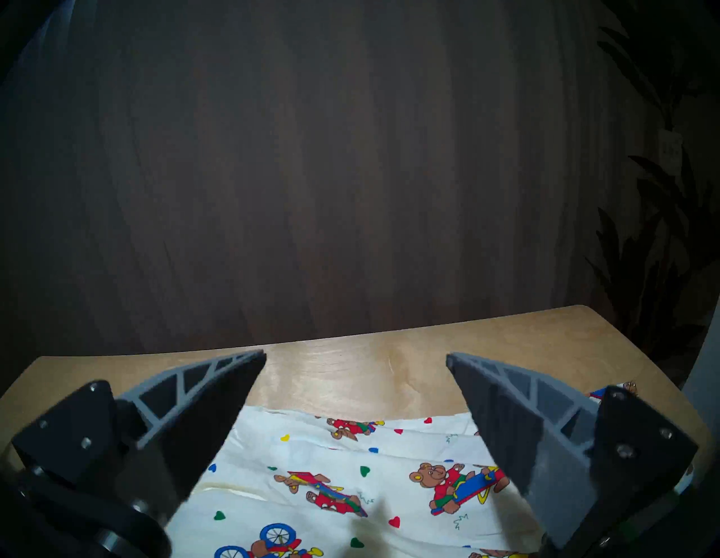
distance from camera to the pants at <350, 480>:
0.230 m.
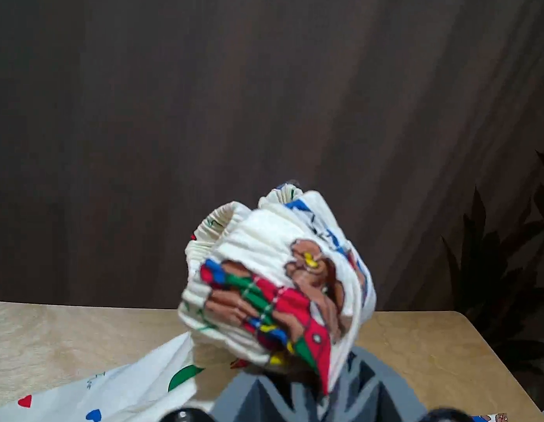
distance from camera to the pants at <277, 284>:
0.101 m.
